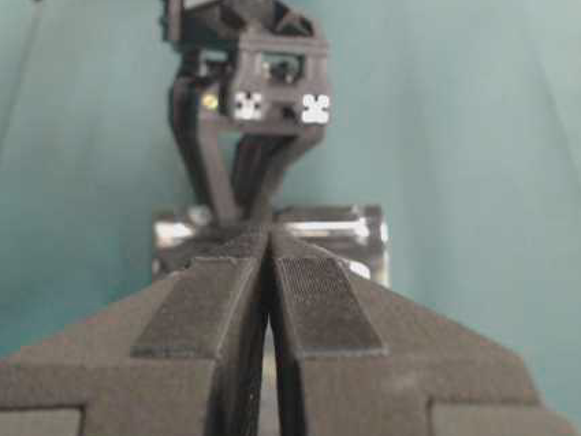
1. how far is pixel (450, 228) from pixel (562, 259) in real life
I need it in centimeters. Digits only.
6
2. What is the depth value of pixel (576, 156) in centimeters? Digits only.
50
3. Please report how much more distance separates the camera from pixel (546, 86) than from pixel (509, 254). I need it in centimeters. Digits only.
9
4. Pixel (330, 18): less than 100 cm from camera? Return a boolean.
true
